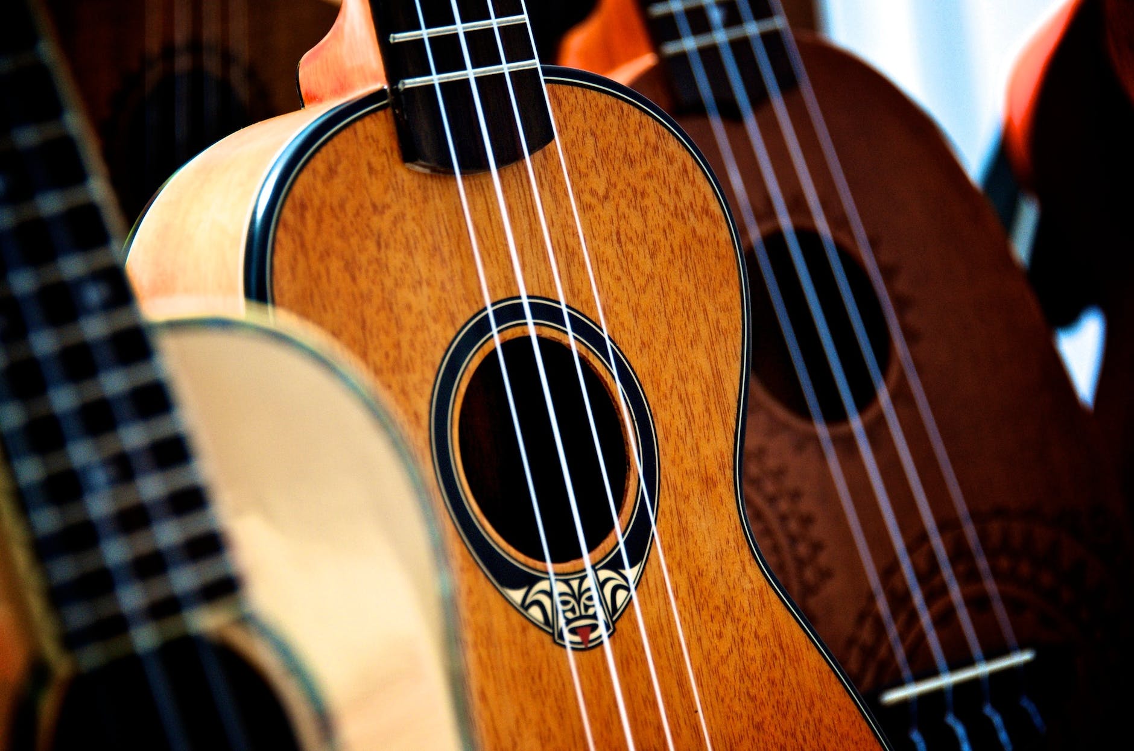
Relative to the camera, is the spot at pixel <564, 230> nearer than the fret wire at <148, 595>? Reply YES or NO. NO
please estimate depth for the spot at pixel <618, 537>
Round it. 47 centimetres
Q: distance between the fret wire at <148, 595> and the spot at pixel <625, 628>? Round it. 18 centimetres
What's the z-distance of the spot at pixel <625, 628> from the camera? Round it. 46 centimetres
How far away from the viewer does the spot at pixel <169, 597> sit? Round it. 34 centimetres
